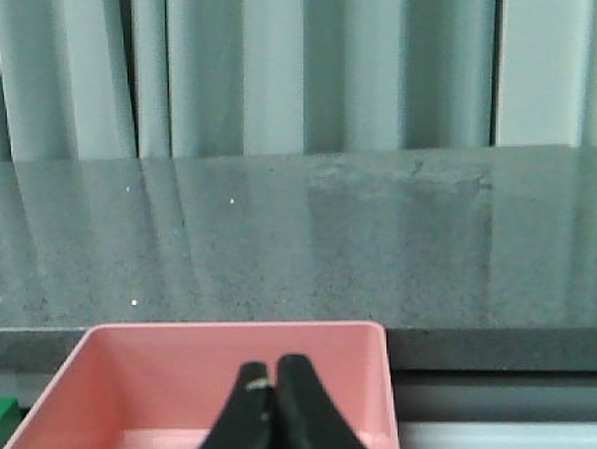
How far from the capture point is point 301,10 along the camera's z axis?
42.89 inches

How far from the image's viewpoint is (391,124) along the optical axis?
3.815 ft

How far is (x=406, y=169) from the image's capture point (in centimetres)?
103.3

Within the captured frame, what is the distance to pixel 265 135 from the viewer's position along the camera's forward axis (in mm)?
1197

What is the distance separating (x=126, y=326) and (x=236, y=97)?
0.710 m

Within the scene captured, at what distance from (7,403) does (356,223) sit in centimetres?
42.6

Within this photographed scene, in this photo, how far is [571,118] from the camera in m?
1.128

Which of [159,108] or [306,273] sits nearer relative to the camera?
[306,273]

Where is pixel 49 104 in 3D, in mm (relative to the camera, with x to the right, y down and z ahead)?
(-442, -212, 1197)

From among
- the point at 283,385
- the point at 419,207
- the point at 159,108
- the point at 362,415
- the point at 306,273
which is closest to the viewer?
the point at 283,385

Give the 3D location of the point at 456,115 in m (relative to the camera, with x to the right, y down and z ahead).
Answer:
(0.265, -0.183, 1.162)

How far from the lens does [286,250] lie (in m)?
0.739

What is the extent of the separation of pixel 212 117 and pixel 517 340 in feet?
2.526

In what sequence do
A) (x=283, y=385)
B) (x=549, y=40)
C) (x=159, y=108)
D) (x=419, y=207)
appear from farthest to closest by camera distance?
(x=159, y=108) > (x=549, y=40) > (x=419, y=207) > (x=283, y=385)

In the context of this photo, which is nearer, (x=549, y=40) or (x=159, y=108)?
(x=549, y=40)

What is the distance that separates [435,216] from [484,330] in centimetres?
28.0

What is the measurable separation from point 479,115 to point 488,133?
4.0 cm

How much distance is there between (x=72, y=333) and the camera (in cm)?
57.7

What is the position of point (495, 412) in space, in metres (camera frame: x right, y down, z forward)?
(0.167, 0.160, 0.593)

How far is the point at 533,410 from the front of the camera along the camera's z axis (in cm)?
59.1

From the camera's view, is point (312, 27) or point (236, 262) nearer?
point (236, 262)

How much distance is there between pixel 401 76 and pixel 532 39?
8.17 inches

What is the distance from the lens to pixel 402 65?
1122 millimetres
